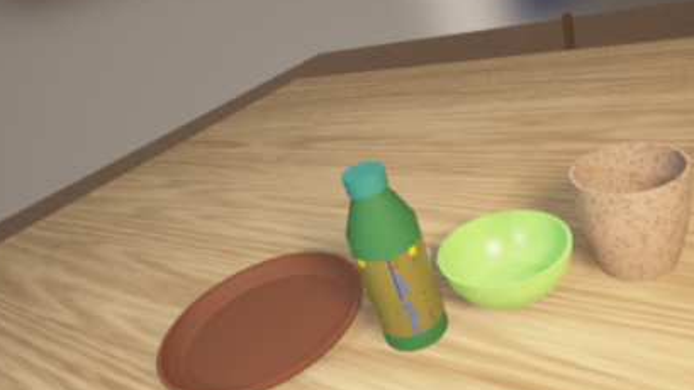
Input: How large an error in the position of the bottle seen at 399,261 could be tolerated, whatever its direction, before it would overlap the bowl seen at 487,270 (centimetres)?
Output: 0.6 cm.
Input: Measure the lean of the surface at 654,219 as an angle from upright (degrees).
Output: 3°.
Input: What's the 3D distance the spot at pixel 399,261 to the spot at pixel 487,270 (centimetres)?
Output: 11.7 cm.
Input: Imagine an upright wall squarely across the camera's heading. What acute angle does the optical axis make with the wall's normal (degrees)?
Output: 24°.
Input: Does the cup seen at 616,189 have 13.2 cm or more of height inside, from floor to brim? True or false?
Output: False.
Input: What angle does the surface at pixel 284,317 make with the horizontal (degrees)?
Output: 0°.
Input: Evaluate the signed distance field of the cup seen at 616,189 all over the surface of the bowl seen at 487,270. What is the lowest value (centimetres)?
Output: 0.9 cm.
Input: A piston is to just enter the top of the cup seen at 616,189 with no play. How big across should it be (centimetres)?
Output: 7.6 cm.
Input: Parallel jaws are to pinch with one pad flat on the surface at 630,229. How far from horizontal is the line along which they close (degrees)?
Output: 4°.
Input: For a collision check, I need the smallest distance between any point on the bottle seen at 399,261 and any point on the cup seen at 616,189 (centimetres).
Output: 11.6 cm.
